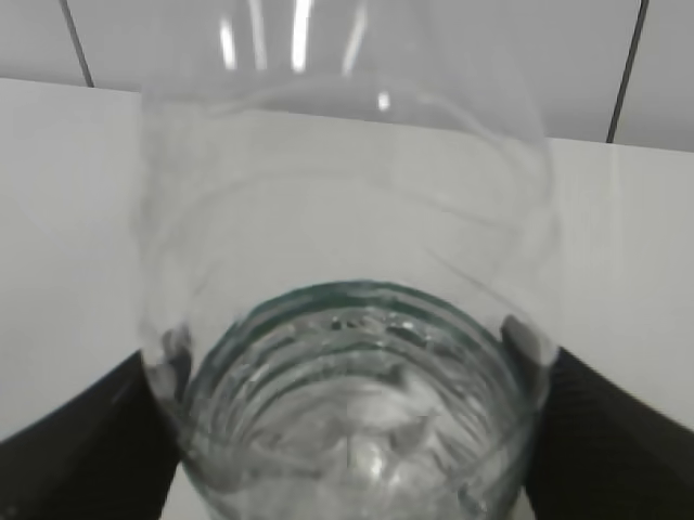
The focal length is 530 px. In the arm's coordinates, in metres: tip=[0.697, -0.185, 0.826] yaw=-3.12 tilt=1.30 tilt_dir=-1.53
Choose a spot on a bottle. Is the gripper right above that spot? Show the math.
Bottle: pixel (347, 217)
Where the gripper would land: (351, 484)
Gap right in the image ≈ 0.001 m
Gap up in the image ≈ 0.151 m
Image right, in the arm's axes = (cos(yaw), sin(yaw)) = (cos(-3.12), sin(-3.12)) = (-1.000, -0.022)
Image up, in the arm's axes = (-sin(yaw), cos(yaw)) = (0.022, -1.000)
Move = gap right × image right + gap up × image up = 0.001 × (-1.000, -0.022) + 0.151 × (0.022, -1.000) = (0.002, -0.151) m
New position = tip + move = (0.697, -0.185) + (0.002, -0.151) = (0.699, -0.336) m
Distance to move = √(0.002² + (-0.151)²) = 0.151 m
Lined up (within 0.02 m)? 0.151 ≥ 0.02, so no
